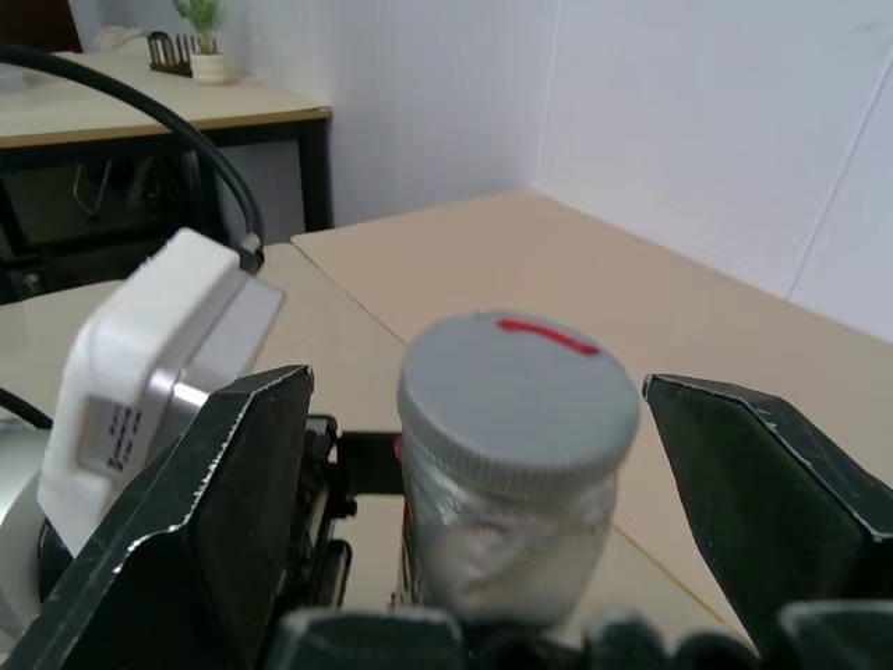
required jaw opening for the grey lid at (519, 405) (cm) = 3.8
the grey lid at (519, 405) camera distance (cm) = 8.1
